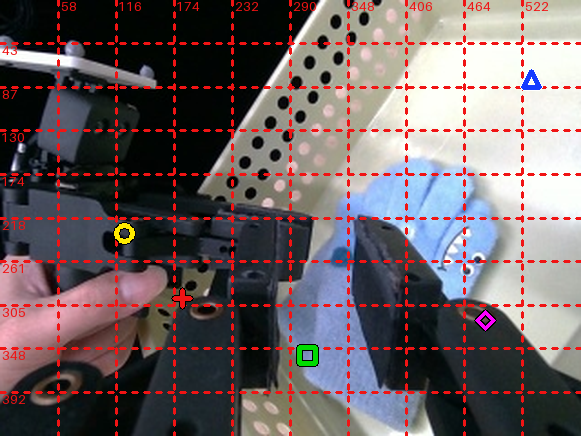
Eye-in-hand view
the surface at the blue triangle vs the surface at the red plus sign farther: the surface at the red plus sign
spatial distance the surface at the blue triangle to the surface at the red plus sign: 9.6 inches
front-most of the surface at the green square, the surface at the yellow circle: the surface at the yellow circle
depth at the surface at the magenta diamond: 2.6 inches
